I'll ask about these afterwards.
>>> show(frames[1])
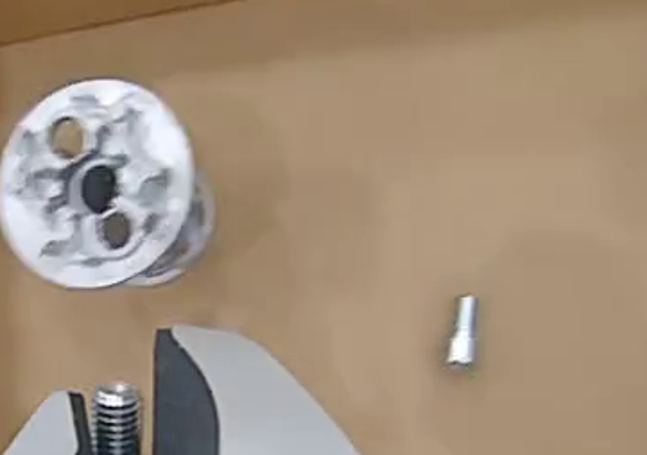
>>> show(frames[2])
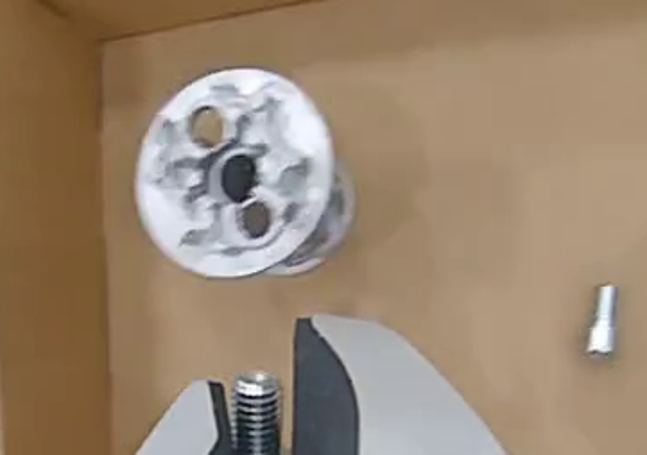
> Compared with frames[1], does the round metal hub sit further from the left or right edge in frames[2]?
Left.
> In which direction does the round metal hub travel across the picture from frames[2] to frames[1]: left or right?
Left.
